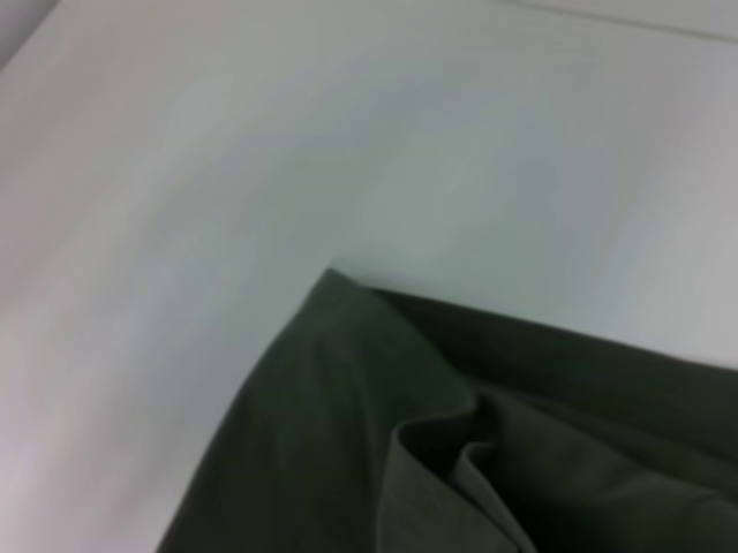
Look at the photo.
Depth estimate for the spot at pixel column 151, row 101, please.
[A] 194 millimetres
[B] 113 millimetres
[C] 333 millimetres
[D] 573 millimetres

D

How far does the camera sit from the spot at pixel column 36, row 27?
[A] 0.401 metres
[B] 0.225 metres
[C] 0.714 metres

C

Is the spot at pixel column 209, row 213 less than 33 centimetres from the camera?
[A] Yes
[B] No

B

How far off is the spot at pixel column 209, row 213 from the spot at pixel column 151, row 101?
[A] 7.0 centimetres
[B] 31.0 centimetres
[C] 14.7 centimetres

C

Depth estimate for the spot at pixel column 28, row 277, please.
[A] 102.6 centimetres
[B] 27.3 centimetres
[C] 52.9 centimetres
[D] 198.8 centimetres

C

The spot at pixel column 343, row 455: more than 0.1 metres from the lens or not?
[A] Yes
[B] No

A

